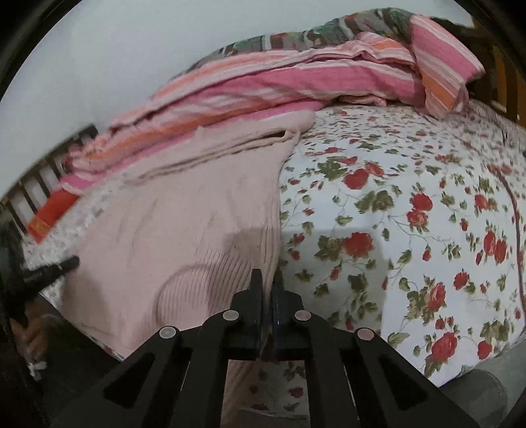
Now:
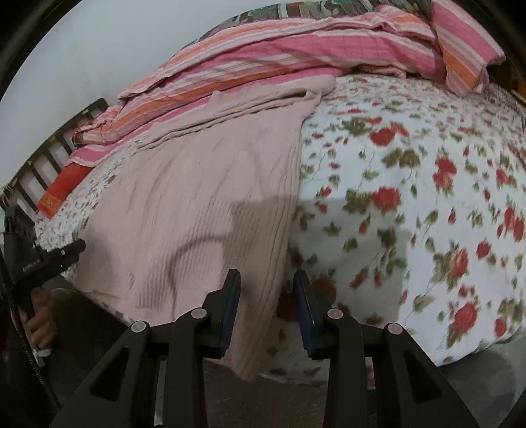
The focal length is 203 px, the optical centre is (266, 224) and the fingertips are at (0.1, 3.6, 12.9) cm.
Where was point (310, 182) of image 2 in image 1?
[284, 228]
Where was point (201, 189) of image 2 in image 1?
[185, 232]
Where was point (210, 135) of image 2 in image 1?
[193, 175]
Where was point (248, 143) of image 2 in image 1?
[229, 187]
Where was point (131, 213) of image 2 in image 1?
[118, 250]
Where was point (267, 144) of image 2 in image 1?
[246, 188]
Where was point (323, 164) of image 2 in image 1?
[297, 210]
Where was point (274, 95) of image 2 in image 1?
[255, 135]
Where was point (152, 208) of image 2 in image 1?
[138, 248]
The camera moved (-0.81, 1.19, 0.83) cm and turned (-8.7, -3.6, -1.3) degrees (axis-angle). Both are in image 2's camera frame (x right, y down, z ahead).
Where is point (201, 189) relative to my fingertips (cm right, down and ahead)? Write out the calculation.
Match in image 1: (185, 232)
Lens distortion: too large to triangulate
Depth ~ 16.9 cm
Right of the camera ~ -5.7 cm
Down from the camera ~ -3.1 cm
From the fingertips = (right, down, depth) - fingertips = (-5.7, -3.1, 16.9) - (0.1, 3.6, 12.9) = (-5.8, -6.7, 4.0) cm
Between the fingers? no
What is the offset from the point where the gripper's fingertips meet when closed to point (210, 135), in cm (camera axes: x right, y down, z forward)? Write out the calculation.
Match in image 1: (193, 175)
Lens distortion: too large to triangulate
Depth ~ 23.2 cm
Right of the camera ~ -7.1 cm
Down from the camera ~ -11.2 cm
From the fingertips = (right, down, depth) - fingertips = (-7.1, -11.2, 23.2) - (0.1, 3.6, 12.9) = (-7.2, -14.8, 10.3) cm
Between the fingers? no
